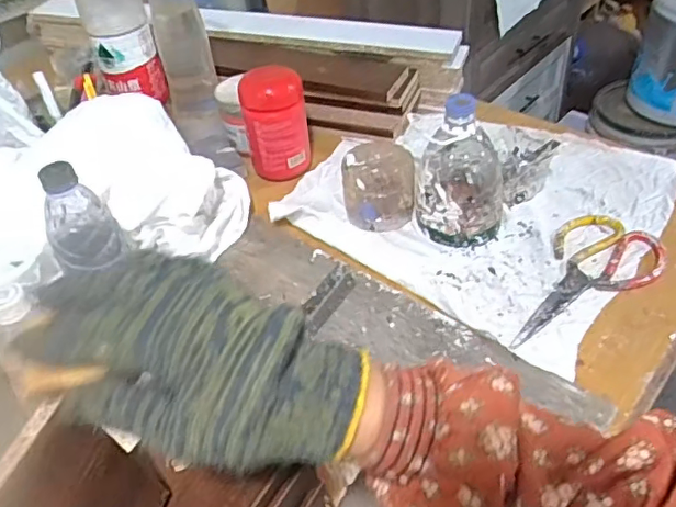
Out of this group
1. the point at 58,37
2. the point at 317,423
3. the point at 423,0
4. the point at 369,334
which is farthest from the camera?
the point at 423,0

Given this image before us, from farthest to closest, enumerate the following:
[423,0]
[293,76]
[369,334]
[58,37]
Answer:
1. [423,0]
2. [58,37]
3. [293,76]
4. [369,334]

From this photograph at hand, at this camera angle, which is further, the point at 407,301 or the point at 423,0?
the point at 423,0

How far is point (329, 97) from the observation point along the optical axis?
0.981 meters

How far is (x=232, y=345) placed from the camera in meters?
0.275

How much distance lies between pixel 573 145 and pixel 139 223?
64.1cm

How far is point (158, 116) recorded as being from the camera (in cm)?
83.9

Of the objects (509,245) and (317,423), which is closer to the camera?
(317,423)

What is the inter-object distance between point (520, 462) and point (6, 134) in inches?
30.61

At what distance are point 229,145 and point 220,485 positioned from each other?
657mm

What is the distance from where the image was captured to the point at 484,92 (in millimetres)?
1864

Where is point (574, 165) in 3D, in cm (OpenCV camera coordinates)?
(34.8, -13.0, 93.0)

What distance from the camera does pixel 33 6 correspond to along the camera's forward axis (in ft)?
3.958

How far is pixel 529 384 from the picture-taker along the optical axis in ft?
2.007

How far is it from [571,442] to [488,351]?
1.130 feet

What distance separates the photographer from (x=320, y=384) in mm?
288

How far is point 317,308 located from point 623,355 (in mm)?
326

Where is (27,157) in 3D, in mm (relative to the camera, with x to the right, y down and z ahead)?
(-382, -118, 778)

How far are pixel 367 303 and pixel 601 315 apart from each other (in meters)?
0.258

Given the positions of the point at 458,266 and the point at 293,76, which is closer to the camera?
the point at 458,266

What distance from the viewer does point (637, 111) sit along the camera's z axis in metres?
2.328

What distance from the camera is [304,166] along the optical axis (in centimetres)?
89.1

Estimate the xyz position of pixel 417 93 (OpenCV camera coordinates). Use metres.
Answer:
(0.129, -0.258, 1.022)
